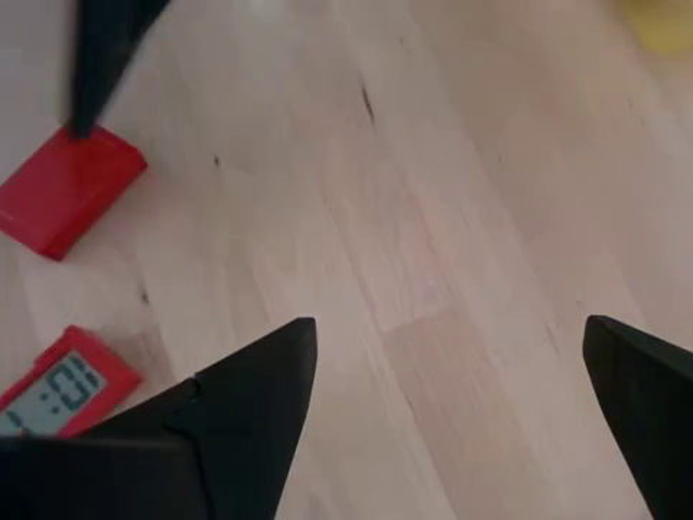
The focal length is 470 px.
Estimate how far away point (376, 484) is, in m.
0.213
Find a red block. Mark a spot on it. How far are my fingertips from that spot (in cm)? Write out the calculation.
Where the fingertips would meet: pixel (457, 337), depth ≈ 10.9 cm
Red block: pixel (70, 181), depth ≈ 21.1 cm
Forward = object depth - fingertip depth = 21.1 - 10.9 = 10.2 cm
Right of the fingertips ≈ -16.6 cm
Down from the fingertips ≈ -5.3 cm
Straight-line distance = sqrt(forward^2 + right^2 + down^2) = sqrt(10.2^2 + (-16.6)^2 + (-5.3)^2) = 20.2 cm
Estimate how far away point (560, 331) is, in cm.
24.9
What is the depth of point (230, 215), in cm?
23.5
